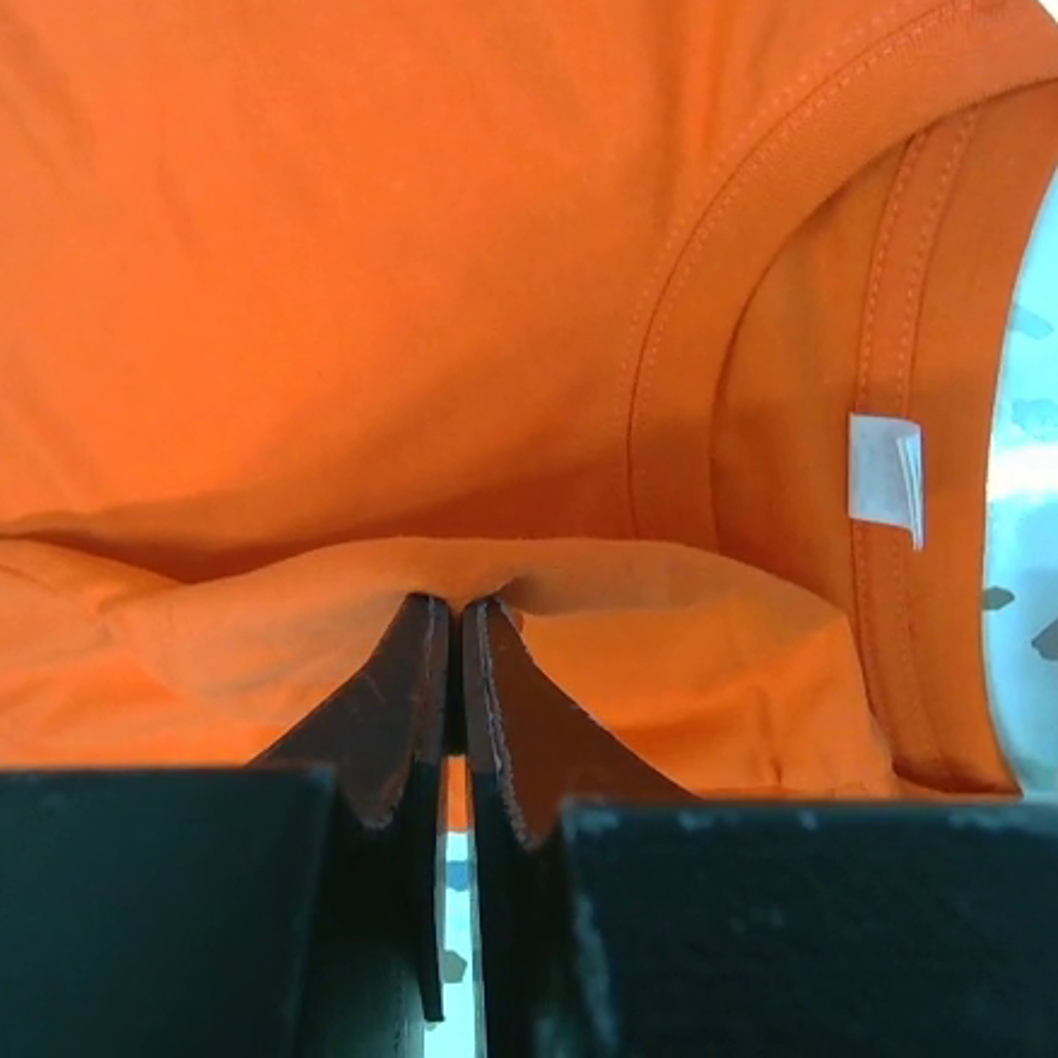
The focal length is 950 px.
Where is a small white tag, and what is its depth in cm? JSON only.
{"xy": [883, 444], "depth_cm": 21.7}
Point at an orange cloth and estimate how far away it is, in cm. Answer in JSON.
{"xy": [181, 285], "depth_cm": 27.7}
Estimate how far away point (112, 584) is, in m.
0.310
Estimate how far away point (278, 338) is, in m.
0.272
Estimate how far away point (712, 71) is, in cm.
21.1
